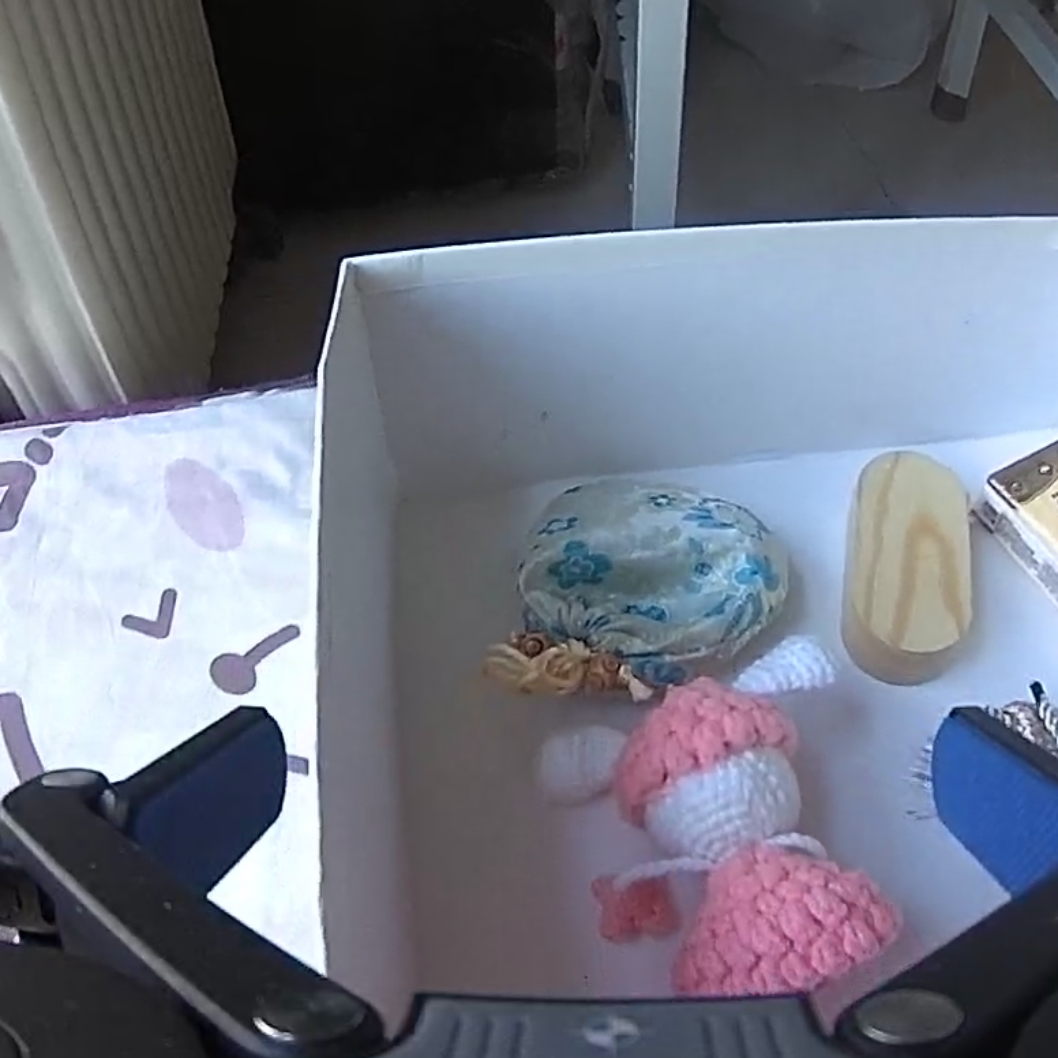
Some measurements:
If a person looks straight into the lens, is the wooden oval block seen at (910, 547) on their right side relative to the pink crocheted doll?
no

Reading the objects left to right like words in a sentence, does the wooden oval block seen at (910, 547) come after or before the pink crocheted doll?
after

